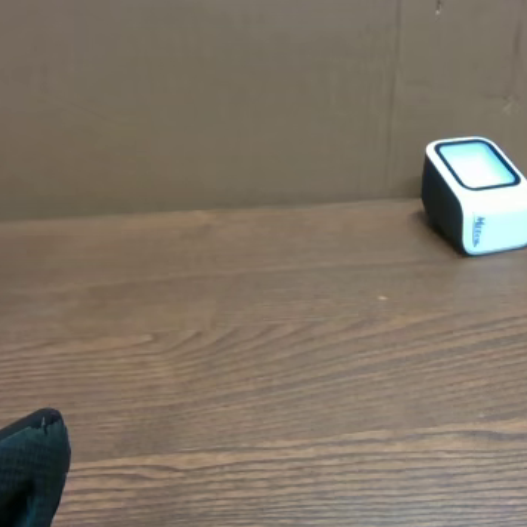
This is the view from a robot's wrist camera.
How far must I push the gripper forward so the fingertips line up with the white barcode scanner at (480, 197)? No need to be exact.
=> 39 centimeters
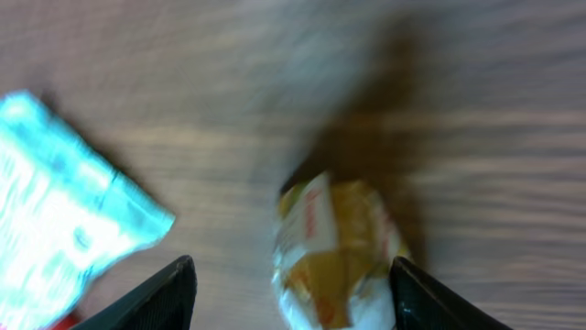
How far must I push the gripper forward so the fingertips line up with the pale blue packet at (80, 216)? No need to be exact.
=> 4 centimeters
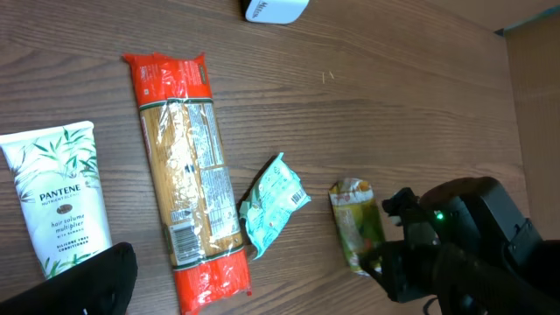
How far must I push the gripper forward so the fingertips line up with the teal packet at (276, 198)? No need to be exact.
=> 24 centimeters
